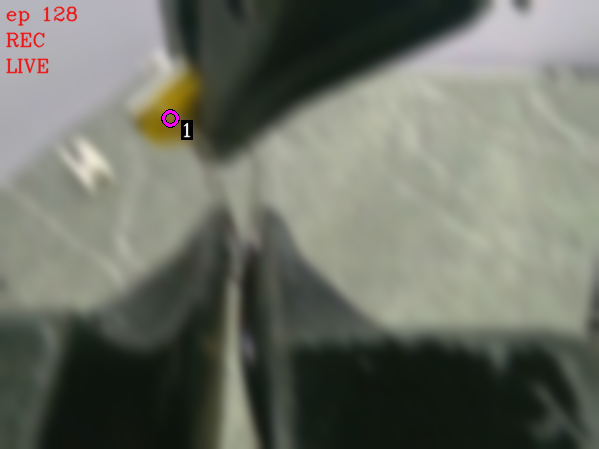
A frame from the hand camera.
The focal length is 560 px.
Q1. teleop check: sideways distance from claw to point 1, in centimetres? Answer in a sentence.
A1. The side offset from the fingertips to point 1 works out to 2.5 centimetres left.

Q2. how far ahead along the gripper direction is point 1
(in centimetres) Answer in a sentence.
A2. The forward distance from the fingertips along the approach axis to point 1 is 0.7 centimetres.

